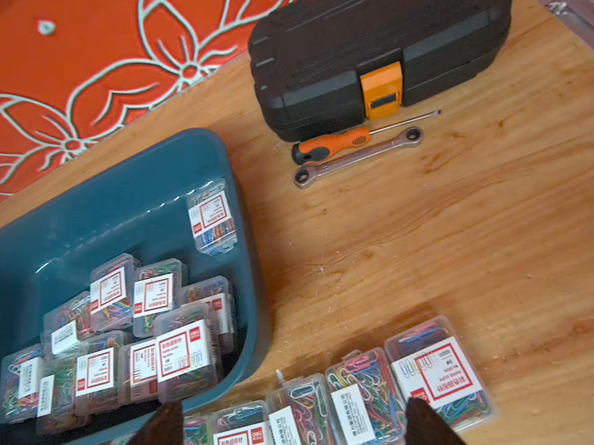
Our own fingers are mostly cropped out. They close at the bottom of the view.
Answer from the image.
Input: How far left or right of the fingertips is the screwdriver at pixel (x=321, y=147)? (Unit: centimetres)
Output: Best guess: 2.4 centimeters to the right.
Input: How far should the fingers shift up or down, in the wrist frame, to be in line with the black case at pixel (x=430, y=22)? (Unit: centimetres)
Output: Move 13.0 centimeters up.
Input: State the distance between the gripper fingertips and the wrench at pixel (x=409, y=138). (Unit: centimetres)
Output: It measures 29.0 centimeters.
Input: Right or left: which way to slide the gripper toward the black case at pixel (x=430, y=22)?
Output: That's right.
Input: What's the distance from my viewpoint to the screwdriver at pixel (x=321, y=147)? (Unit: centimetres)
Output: Estimated at 32.2 centimeters.
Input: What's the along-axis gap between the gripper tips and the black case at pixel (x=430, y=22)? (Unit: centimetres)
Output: About 26.3 centimeters, forward only.
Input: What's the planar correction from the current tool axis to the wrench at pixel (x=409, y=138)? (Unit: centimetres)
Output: Shift 11.4 centimeters to the right and 3.7 centimeters up.
